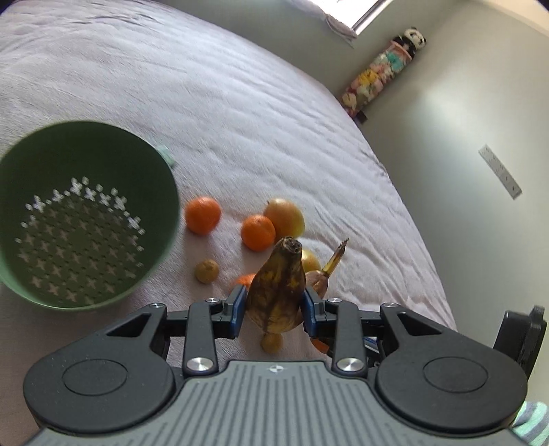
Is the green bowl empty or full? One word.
empty

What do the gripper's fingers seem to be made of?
black plastic

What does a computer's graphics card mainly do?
renders images for display

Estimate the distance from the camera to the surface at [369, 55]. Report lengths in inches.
76.3 inches.

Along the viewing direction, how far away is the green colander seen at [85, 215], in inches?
8.8 inches.

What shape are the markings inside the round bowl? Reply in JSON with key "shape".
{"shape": "diamond"}

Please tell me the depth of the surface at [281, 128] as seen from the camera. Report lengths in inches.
24.7 inches.

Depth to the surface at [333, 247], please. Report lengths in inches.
17.8 inches.

